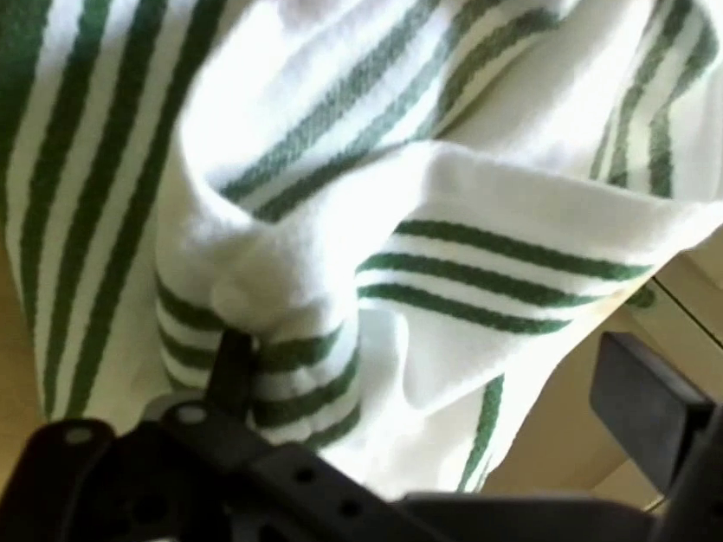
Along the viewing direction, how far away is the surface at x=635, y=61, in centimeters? 17.4
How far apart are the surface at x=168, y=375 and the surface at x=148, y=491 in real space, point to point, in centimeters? 5.8
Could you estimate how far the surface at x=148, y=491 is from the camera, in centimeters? 10.9
